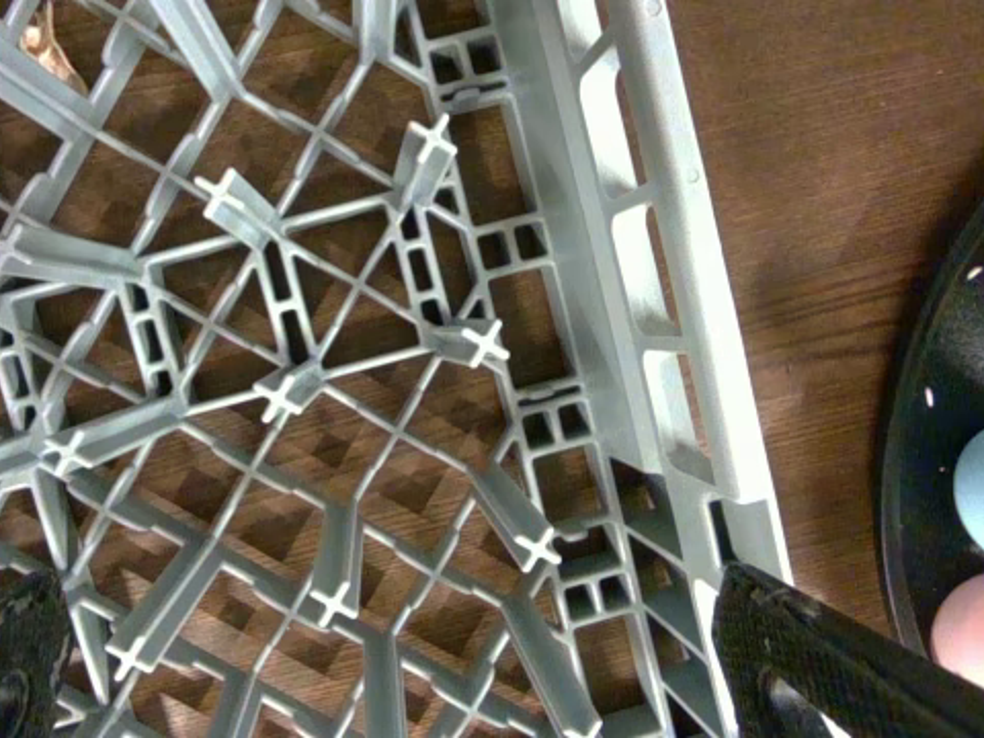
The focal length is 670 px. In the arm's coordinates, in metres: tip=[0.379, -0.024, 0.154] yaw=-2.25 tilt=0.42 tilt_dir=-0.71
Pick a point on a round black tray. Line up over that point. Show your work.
Round black tray: pixel (976, 359)
Spot straight below the gripper: (387, 444)
Offset right in the image ≈ 0.235 m
Offset up in the image ≈ 0.035 m
Image right, in the arm's axes = (cos(yaw), sin(yaw)) = (cos(-2.25), sin(-2.25)) = (-0.628, -0.778)
Image up, in the arm's axes = (-sin(yaw), cos(yaw)) = (0.778, -0.628)
Move = offset right × image right + offset up × image up = 0.235 × (-0.628, -0.778) + 0.035 × (0.778, -0.628) = (-0.120, -0.205) m
Target = tip + move = (0.379, -0.024) + (-0.120, -0.205) = (0.259, -0.229) m
Distance to move = √((-0.120)² + (-0.205)²) = 0.238 m
Lined up before moving (within 0.02 m)? 0.238 ≥ 0.02, so no
